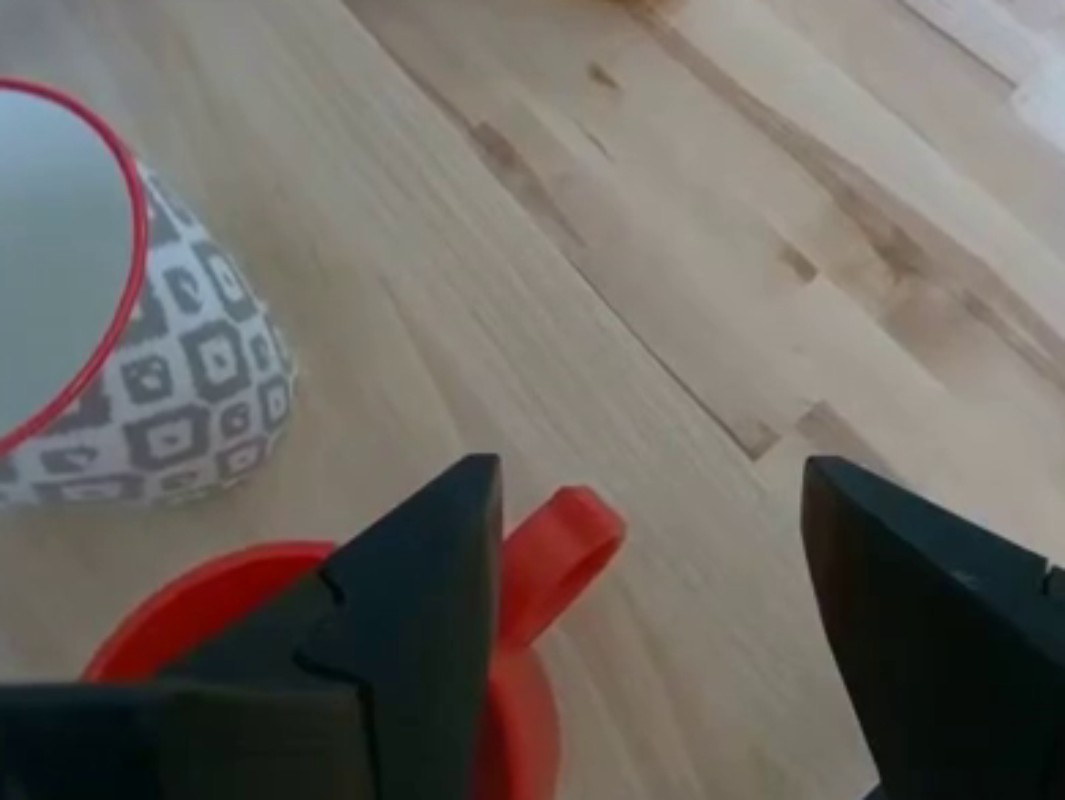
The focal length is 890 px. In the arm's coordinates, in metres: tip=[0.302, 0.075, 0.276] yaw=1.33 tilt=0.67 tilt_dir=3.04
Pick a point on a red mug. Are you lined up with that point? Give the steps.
Red mug: at (561, 547)
Going straight down, the gripper lands at: (688, 565)
Offset right in the picture: about -0.024 m
Offset up in the picture: about -0.001 m
Picture right, in the arm's axes = (cos(yaw), sin(yaw)) = (cos(1.33), sin(1.33)) = (0.238, 0.971)
Picture up, in the arm's axes = (-sin(yaw), cos(yaw)) = (-0.971, 0.238)
Move = offset right * picture right + offset up * picture up = -0.024 * (0.238, 0.971) + (-0.001) * (-0.971, 0.238) = (-0.005, -0.024) m
New position = tip + move = (0.302, 0.075) + (-0.005, -0.024) = (0.297, 0.051) m
Distance to move = sqrt((-0.005)^2 + (-0.024)^2) = 0.025 m
Lined up (within 0.02 m)? 0.025 >= 0.02, so no
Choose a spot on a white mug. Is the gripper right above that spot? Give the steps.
White mug: at (4, 345)
Going straight down, the gripper lands at: (688, 565)
Offset right in the picture: about -0.136 m
Offset up in the picture: about 0.038 m
Picture right, in the arm's axes = (cos(yaw), sin(yaw)) = (cos(1.33), sin(1.33)) = (0.238, 0.971)
Picture up, in the arm's axes = (-sin(yaw), cos(yaw)) = (-0.971, 0.238)
Move = offset right * picture right + offset up * picture up = -0.136 * (0.238, 0.971) + 0.038 * (-0.971, 0.238) = (-0.069, -0.123) m
New position = tip + move = (0.302, 0.075) + (-0.069, -0.123) = (0.233, -0.048) m
Distance to move = sqrt((-0.069)^2 + (-0.123)^2) = 0.141 m
Lined up (within 0.02 m)? 0.141 >= 0.02, so no
